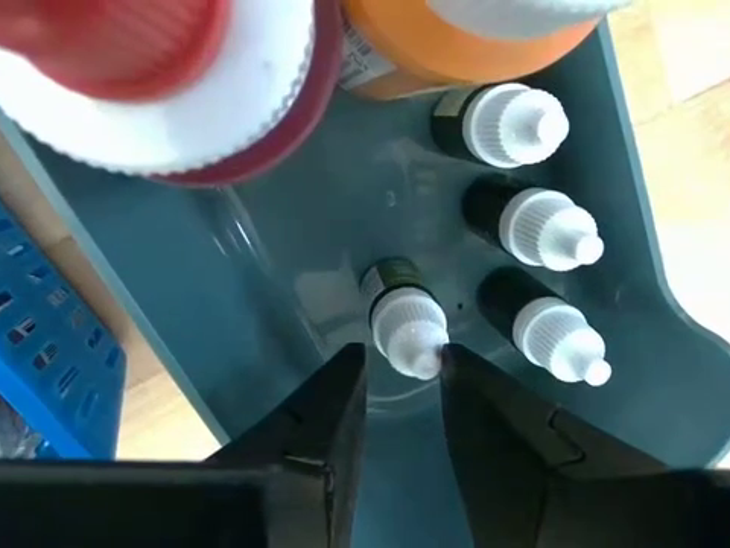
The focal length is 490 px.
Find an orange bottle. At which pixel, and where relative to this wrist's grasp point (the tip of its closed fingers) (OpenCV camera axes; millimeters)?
[457,37], offset (2, -46, -56)

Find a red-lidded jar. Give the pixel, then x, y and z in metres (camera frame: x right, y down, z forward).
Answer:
[154, 76], at (-0.015, -0.014, 0.035)

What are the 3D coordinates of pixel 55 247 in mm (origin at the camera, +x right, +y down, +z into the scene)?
(-85, -7, 133)

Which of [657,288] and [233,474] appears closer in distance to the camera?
[233,474]

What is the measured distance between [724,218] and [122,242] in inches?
7.02

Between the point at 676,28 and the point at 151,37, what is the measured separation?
0.158 m

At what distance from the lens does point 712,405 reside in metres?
0.112

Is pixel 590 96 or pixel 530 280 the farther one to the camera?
pixel 530 280

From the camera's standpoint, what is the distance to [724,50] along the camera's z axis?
14.4cm

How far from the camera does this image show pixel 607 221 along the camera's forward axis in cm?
12.3

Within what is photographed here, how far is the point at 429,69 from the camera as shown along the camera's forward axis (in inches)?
2.39

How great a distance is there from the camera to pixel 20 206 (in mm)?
128

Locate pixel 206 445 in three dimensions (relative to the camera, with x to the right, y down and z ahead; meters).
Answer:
(-0.052, 0.056, 0.160)

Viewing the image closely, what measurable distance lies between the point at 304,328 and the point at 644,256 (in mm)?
92

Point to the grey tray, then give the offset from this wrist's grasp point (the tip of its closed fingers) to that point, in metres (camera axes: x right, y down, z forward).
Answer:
(633, 358), offset (0.062, 0.002, 0.019)

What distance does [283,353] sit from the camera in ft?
0.442

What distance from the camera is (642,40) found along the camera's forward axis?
140 mm

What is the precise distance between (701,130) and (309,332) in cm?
13.5

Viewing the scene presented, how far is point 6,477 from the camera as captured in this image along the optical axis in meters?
0.034

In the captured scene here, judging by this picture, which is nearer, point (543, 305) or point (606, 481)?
point (606, 481)

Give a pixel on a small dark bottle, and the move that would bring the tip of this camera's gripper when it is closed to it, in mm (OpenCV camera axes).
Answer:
(394,286), offset (0, -17, 17)
